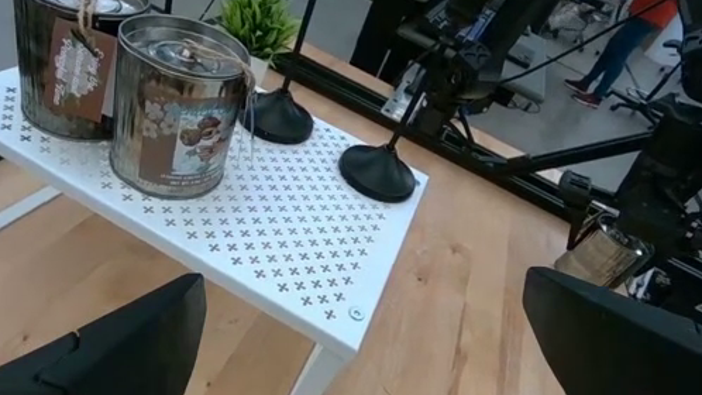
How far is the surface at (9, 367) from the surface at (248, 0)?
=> 63.8 cm
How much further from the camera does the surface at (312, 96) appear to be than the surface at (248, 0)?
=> 15.7 cm
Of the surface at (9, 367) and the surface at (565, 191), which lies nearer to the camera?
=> the surface at (9, 367)
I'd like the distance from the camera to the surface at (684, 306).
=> 76.9 cm
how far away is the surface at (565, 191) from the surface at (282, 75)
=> 48.2 cm
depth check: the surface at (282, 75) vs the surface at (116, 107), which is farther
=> the surface at (282, 75)
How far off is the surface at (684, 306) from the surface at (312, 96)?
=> 69.9 cm
